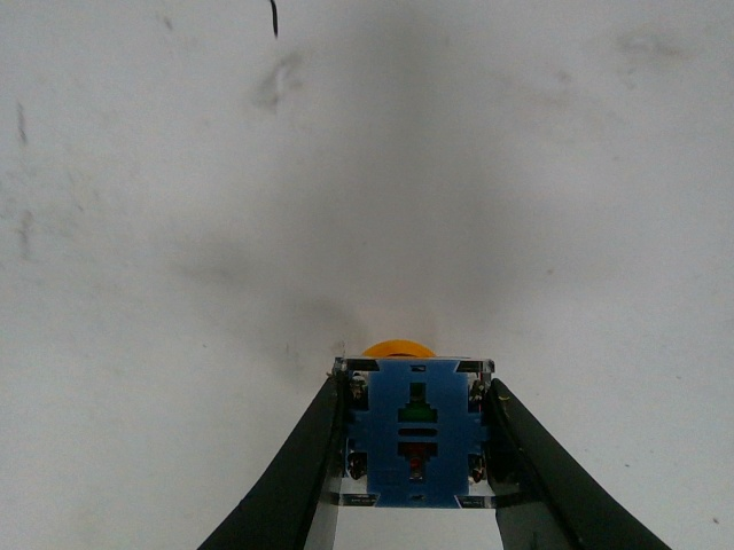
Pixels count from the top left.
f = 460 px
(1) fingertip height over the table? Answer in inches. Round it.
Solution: 4 inches.
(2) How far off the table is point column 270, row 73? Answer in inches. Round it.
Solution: 0 inches.
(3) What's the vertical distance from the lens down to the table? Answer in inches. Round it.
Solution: 8 inches.
